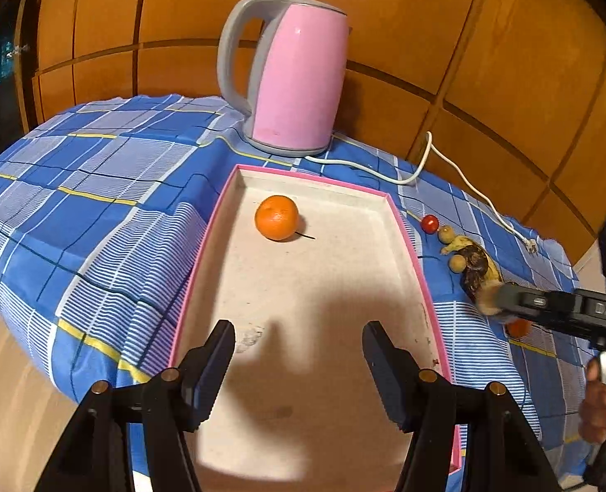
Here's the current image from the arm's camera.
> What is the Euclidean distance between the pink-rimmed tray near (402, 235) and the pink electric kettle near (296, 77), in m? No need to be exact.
about 0.24 metres
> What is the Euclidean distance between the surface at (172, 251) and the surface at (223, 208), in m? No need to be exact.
about 0.07 metres
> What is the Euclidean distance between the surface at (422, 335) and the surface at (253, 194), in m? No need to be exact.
about 0.23 metres
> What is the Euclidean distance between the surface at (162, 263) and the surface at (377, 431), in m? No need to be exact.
about 0.20 metres
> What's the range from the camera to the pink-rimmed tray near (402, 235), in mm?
about 255 millimetres
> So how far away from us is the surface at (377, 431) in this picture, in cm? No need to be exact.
about 14 centimetres
